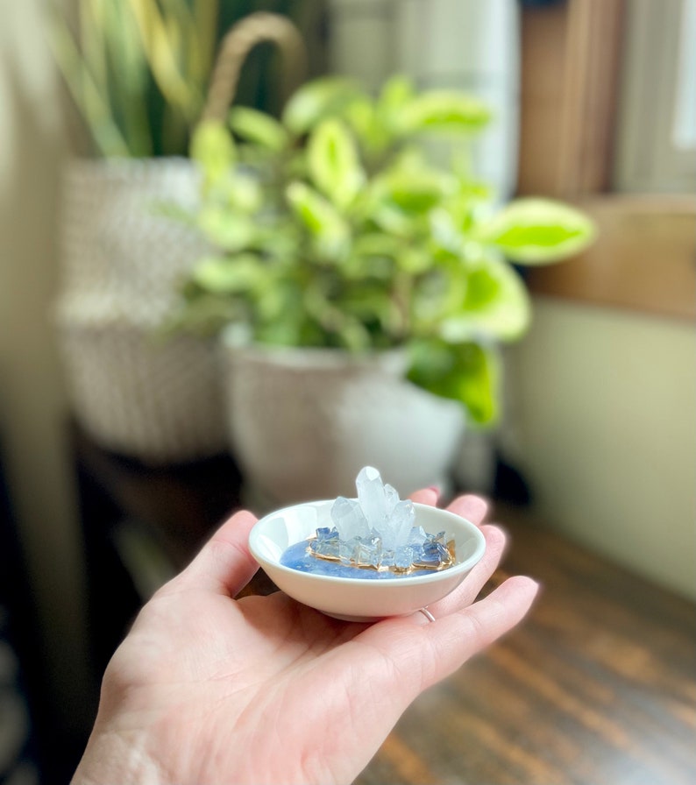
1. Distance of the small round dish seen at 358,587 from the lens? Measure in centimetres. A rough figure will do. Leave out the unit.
40
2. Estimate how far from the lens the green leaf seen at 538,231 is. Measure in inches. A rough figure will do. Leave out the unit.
26
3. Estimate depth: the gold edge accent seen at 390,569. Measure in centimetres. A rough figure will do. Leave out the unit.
41
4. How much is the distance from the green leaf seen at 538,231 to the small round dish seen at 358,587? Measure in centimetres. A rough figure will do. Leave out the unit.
32
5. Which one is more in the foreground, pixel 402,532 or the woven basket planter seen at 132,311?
pixel 402,532
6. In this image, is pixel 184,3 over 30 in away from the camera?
yes
